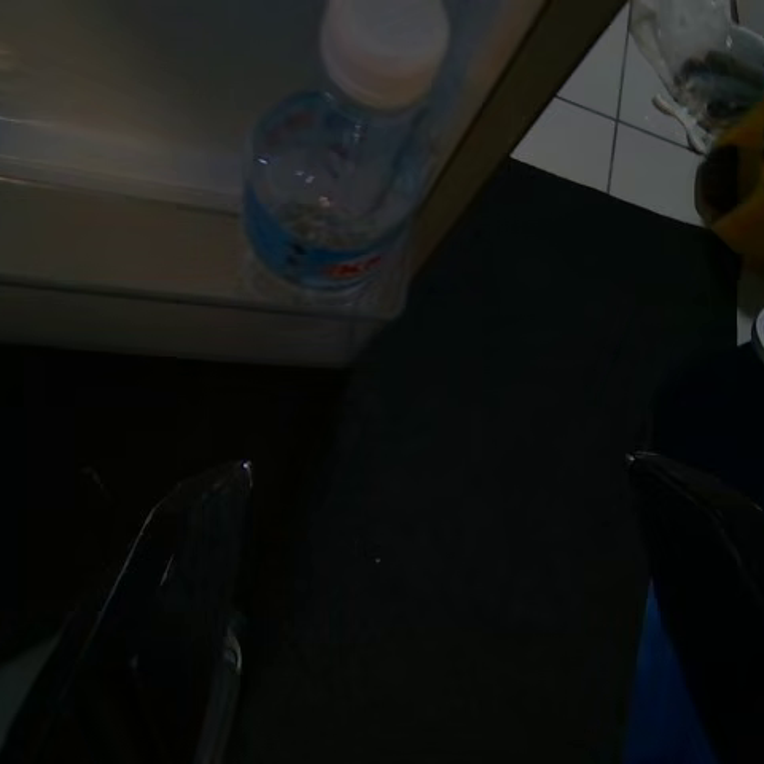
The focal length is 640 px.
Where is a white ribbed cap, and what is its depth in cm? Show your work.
Position in the image: (382, 46)
Edges: (322, 54), (443, 54)
Apparent size = 443 - 322 = 121 px
Real size: about 2.7 cm
Distance from the camera = focal length * real size / apparent size = 640 * 2.7 / 121 = 14.3 cm
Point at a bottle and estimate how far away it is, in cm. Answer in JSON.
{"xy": [336, 163], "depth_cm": 16.7}
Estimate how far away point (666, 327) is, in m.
0.57
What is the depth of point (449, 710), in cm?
43.9
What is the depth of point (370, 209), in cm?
17.7
